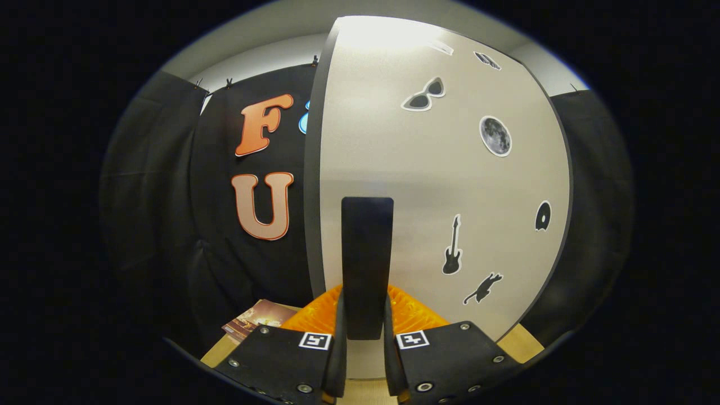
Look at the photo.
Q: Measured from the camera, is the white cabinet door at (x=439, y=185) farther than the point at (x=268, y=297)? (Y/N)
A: N
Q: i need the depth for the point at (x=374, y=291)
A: about 11.2cm
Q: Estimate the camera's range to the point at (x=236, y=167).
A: about 64.4cm
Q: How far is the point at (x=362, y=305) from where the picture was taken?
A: about 11.3cm
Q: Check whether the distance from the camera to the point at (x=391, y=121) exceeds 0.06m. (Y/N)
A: Y
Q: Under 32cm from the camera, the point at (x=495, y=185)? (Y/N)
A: Y
